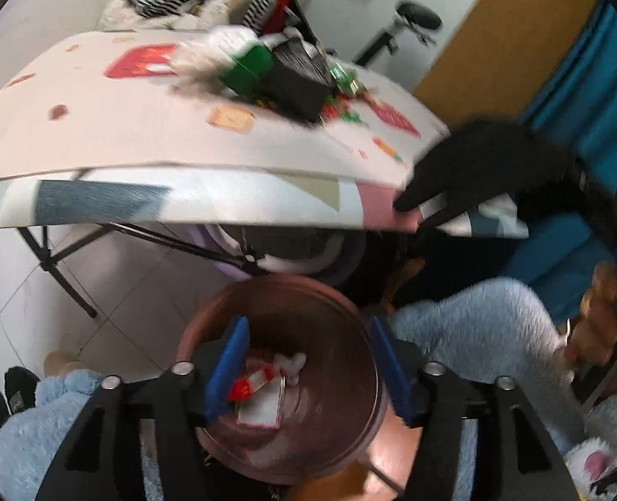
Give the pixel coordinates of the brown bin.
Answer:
(363, 329)

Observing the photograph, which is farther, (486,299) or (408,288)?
(408,288)

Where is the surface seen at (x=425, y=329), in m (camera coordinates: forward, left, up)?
(0.349, -0.174, -0.117)

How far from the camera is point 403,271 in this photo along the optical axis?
80.2cm

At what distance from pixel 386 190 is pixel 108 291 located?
658 mm

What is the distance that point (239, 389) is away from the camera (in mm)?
394

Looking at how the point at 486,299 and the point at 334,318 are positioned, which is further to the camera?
the point at 334,318

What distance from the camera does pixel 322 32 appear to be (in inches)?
41.49

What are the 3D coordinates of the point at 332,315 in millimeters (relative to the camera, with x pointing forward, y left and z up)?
(363, -35, -93)

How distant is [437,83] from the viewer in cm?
60.0

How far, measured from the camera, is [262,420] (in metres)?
0.40

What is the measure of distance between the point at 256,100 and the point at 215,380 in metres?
0.27

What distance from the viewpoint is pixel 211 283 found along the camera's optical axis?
0.64m

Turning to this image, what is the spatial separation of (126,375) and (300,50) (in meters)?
0.70

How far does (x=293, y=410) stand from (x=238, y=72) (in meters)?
0.52

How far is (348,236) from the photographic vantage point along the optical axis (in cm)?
62.5

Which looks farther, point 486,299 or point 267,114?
point 486,299

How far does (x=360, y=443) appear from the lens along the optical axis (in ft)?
0.82

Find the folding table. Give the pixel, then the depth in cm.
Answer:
(97, 138), 14.8 cm
